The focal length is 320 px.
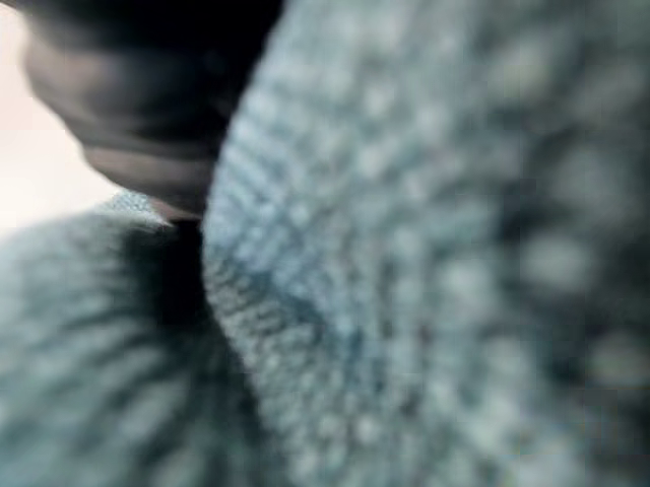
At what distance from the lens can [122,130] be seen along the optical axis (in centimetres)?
5.2

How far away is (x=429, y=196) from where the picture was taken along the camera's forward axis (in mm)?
18

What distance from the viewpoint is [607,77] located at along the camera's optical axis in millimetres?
15

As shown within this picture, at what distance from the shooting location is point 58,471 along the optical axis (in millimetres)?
13

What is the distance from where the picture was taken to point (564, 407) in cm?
1.6

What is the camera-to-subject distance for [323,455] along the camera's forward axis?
2.1cm

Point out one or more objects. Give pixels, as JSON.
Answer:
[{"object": "blue knit", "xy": [406, 255]}]

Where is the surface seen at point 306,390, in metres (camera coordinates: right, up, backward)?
(0.000, -0.012, -0.029)

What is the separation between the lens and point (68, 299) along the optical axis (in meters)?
0.024

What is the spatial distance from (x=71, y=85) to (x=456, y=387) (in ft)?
0.211

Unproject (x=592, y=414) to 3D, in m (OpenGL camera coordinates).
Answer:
(0.013, -0.008, -0.015)

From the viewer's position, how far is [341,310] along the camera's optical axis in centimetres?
2.7

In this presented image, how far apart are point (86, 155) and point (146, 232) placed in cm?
3.4

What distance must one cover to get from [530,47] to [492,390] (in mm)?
18
